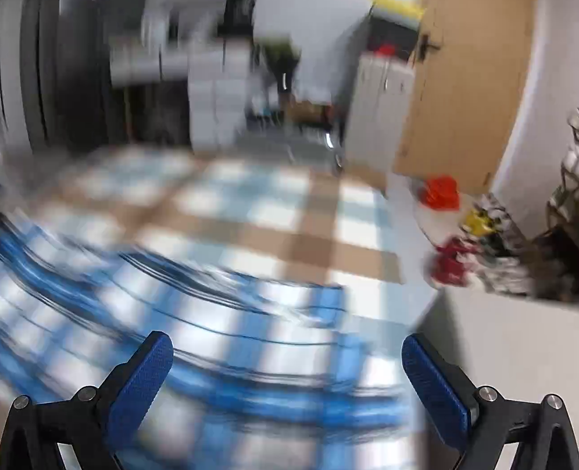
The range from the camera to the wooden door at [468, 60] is 1.162 metres.
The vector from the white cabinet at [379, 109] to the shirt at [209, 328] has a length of 1.210 metres.
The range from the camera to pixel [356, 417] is 0.198 metres.
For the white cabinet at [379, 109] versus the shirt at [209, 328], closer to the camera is the shirt.
